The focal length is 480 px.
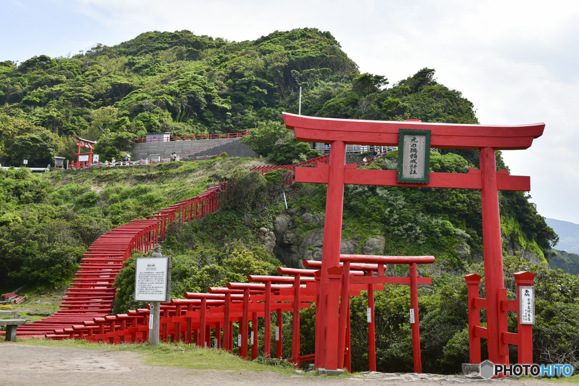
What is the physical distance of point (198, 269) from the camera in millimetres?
16672

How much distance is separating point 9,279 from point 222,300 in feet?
53.9

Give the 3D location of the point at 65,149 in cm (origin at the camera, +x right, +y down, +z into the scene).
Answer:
(-2251, -440, 4866)

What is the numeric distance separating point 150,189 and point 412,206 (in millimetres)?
16669

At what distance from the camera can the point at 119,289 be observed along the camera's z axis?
16094 mm

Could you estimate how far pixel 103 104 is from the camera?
213 feet

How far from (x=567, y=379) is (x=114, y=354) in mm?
7135

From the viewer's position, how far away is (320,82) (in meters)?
62.1

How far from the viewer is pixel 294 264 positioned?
78.7ft

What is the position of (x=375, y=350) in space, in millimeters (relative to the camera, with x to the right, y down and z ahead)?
(1741, 3201, 9852)

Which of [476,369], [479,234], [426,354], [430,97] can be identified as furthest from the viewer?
[430,97]

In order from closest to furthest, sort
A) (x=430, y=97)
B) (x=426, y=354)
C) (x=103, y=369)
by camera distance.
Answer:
(x=103, y=369) < (x=426, y=354) < (x=430, y=97)

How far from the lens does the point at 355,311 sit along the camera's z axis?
1184cm

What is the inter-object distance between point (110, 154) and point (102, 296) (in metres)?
29.2

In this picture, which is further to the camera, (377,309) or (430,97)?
(430,97)

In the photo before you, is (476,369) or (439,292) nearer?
(476,369)

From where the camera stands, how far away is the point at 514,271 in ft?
36.8

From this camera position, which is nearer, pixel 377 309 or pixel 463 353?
pixel 463 353

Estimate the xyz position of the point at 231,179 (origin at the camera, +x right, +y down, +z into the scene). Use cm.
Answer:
(-309, -74, 2584)

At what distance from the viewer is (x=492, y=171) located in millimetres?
8789

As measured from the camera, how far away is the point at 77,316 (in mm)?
14859

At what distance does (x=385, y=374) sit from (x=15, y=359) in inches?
227

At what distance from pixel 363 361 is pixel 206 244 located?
41.9ft
